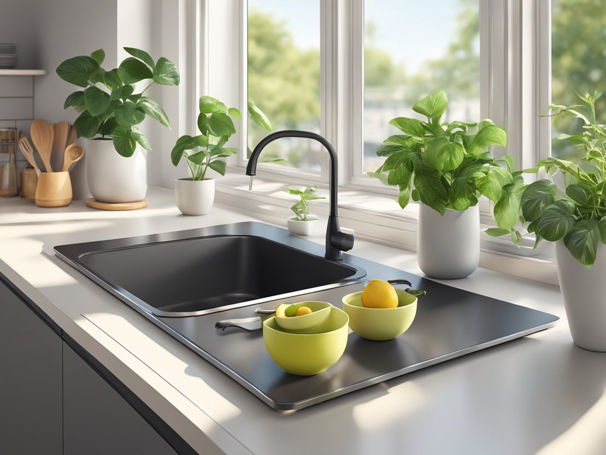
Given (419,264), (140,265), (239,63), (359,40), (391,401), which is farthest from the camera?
(239,63)

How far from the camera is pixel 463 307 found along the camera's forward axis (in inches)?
46.4

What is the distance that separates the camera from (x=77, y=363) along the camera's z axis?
116 centimetres

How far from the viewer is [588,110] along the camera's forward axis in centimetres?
146

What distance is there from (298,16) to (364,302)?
5.26 ft

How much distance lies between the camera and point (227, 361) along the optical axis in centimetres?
94

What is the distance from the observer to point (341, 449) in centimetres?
72

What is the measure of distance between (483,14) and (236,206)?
1.15 m

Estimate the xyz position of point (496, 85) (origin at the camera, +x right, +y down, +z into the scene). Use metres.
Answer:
(0.45, -0.33, 1.53)

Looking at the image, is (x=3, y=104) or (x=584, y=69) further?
(x=3, y=104)

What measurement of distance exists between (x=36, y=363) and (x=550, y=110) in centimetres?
125

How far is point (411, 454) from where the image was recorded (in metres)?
0.71

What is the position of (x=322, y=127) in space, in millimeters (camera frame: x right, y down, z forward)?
(65, -331, 2181)

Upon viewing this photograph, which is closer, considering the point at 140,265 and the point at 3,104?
the point at 140,265

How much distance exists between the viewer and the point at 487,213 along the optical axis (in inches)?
63.6

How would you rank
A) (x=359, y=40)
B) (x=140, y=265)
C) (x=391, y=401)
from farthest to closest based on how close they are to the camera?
(x=359, y=40), (x=140, y=265), (x=391, y=401)

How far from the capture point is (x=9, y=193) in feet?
8.63

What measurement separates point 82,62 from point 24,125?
926 millimetres

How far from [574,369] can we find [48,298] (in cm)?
94

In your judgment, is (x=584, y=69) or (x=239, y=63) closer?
(x=584, y=69)

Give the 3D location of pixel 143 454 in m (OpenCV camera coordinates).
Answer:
(-0.23, 0.32, 0.93)

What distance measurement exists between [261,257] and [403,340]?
848 millimetres

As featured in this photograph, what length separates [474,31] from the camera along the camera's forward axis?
1.72 meters
